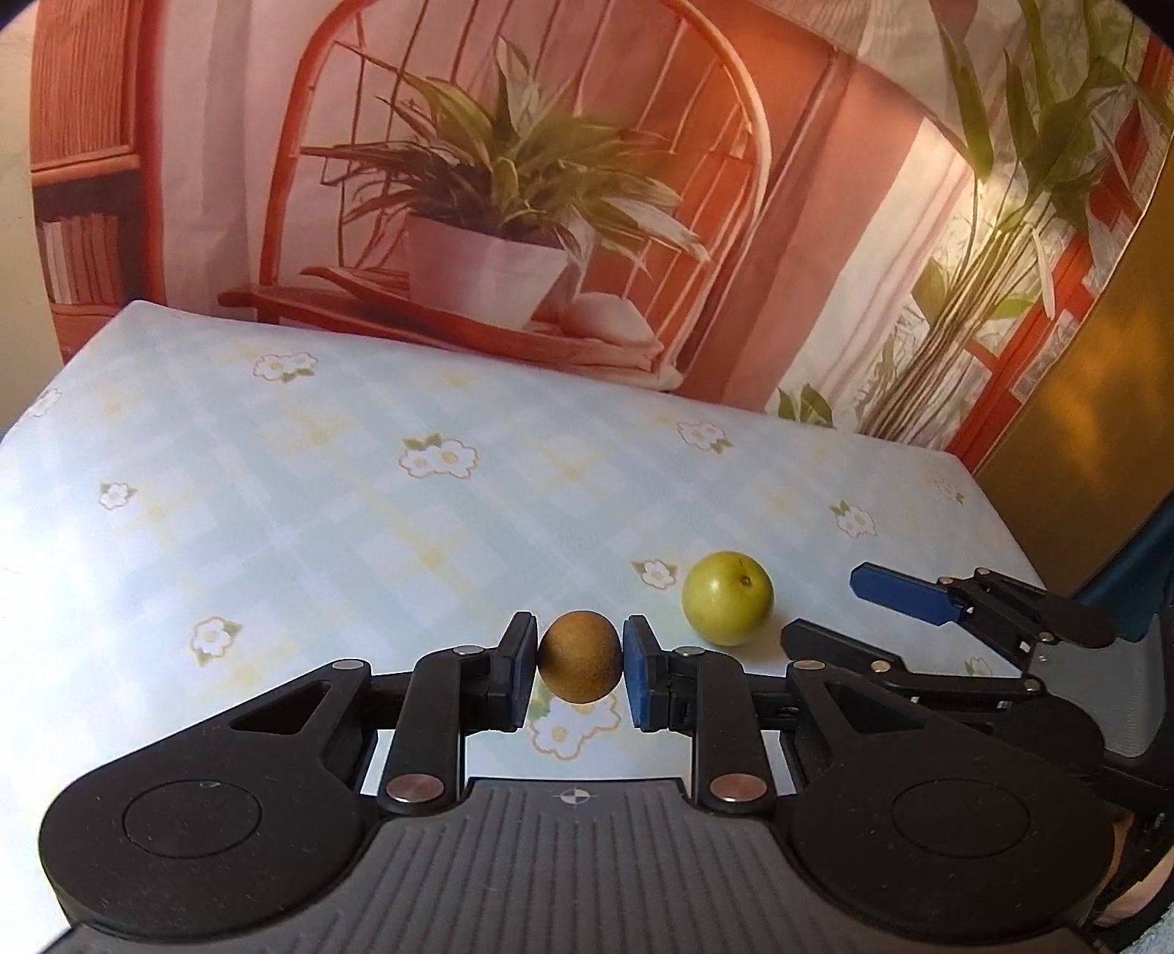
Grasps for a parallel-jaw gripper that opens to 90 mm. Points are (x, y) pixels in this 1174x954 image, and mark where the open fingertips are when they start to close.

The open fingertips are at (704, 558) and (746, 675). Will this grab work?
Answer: Yes

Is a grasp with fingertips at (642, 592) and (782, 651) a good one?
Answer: Yes

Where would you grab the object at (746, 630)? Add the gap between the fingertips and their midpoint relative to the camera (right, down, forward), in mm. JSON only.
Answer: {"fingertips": [[695, 551], [718, 682]], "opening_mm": 81, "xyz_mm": [67, 59, 272]}

